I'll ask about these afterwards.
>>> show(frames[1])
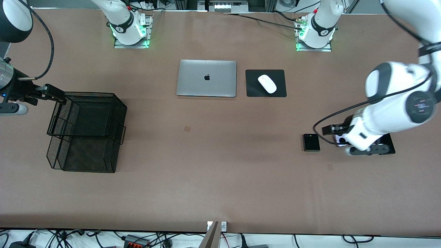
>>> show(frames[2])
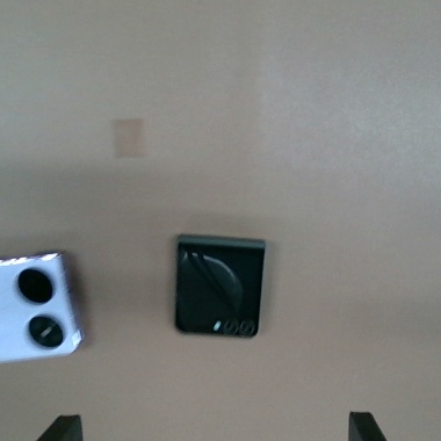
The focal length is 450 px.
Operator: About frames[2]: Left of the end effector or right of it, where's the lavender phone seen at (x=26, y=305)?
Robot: Should be left.
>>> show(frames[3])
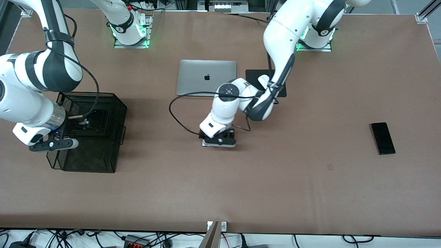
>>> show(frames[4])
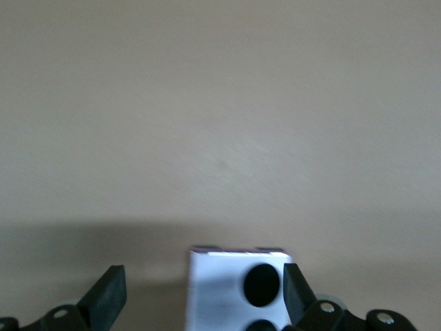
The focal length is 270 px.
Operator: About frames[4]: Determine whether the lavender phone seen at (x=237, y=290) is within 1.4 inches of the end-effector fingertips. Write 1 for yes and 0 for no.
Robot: 0
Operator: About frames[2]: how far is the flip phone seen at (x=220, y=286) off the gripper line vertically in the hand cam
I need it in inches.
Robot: 0.6 inches up relative to the gripper axis.
